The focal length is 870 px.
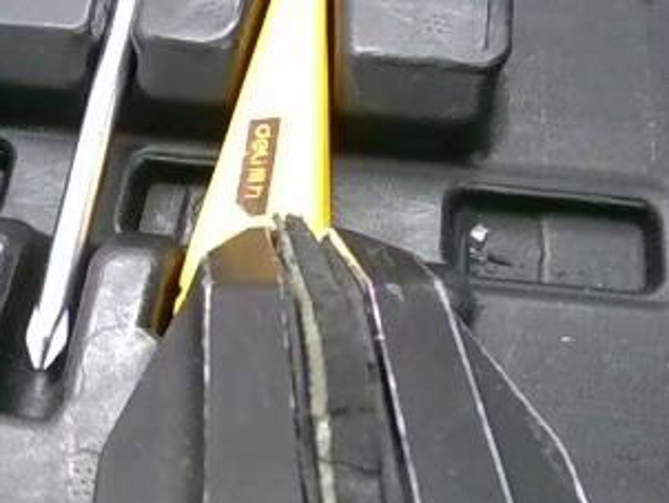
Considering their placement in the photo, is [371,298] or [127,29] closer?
[371,298]

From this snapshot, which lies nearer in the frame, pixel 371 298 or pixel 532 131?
pixel 371 298

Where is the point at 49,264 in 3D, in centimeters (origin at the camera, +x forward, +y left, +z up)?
(10.2, 3.4, -0.2)

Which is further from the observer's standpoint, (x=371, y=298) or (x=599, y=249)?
(x=599, y=249)

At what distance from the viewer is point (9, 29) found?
11.2 cm

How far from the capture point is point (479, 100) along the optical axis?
112 mm

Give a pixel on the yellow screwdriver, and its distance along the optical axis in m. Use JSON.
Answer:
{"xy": [278, 80], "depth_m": 0.110}

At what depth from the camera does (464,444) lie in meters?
0.062

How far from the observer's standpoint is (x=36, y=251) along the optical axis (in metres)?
0.103

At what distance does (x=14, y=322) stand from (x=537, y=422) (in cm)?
6.1

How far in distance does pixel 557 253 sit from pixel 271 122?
0.132 ft

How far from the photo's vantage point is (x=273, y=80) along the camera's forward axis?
0.111 metres

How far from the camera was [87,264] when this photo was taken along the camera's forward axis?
105 millimetres

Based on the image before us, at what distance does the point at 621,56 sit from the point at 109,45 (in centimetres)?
7.2

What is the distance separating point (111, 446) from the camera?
6.1 cm

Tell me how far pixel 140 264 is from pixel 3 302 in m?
0.016

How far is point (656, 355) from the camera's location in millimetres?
105

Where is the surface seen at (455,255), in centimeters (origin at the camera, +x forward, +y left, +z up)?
(11.5, -1.5, -0.1)
